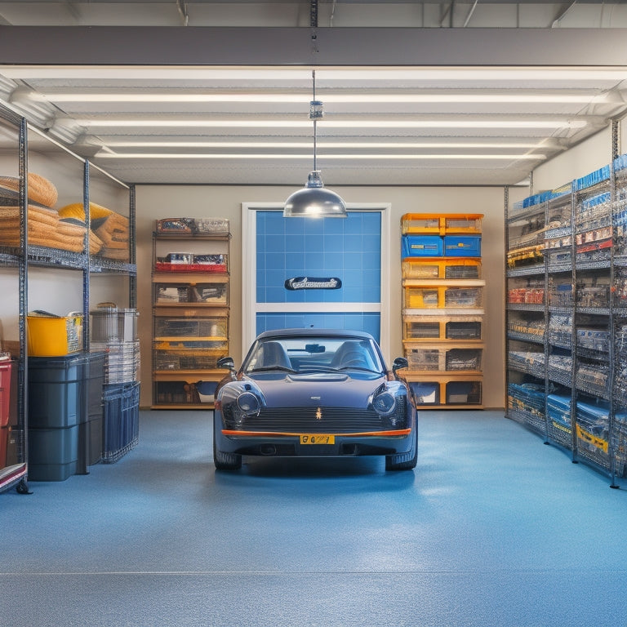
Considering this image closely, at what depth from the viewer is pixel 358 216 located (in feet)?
31.1

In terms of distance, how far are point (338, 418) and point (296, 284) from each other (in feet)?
14.3

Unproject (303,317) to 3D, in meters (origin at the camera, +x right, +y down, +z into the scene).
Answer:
(-0.14, 0.05, 9.42)

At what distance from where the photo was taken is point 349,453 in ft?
17.4

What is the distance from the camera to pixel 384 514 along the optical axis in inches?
175

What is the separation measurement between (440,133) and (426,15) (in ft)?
5.85

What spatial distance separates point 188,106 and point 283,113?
89 cm

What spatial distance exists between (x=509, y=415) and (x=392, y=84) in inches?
192

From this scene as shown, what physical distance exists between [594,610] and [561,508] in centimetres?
171

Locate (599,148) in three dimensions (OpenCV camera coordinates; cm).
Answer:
(299, -172, 697)

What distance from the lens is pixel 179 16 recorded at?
5.18 metres

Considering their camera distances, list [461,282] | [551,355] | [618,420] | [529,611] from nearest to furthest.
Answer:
[529,611], [618,420], [551,355], [461,282]

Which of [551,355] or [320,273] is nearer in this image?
[551,355]

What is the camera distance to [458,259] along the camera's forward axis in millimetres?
9148

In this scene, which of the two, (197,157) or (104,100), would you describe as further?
(197,157)

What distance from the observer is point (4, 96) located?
581 cm

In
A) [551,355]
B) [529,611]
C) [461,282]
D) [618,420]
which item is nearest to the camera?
[529,611]

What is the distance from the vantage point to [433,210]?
31.3ft

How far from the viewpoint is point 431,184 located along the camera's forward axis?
31.1 ft

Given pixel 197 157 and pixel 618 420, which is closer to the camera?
pixel 618 420

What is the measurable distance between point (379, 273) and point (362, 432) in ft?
14.9

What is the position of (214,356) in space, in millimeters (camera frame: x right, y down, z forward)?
(-1351, 584, 9078)

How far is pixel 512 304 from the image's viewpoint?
28.3ft
